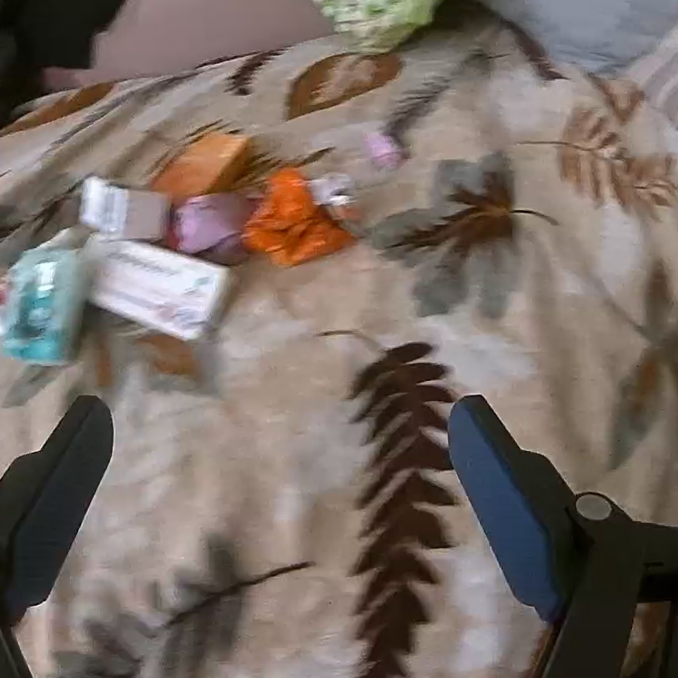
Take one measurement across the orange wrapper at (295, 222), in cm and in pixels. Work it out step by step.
True size ≈ 4.8 cm
Opposite edges: (259, 252), (317, 205)
Size in the image = √((317 - 259)² + (252 - 205)²) = 75 px
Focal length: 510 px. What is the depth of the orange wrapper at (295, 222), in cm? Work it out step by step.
Distance from the camera = focal length · true size / size in the image = 510 · 4.8 / 75 = 32.6 cm
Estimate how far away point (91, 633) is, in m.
0.18
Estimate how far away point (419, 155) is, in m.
0.40
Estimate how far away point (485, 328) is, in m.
0.28
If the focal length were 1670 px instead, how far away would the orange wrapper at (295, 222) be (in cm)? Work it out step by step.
Distance from the camera = focal length · true size / size in the image = 1670 · 4.8 / 75 = 106.9 cm
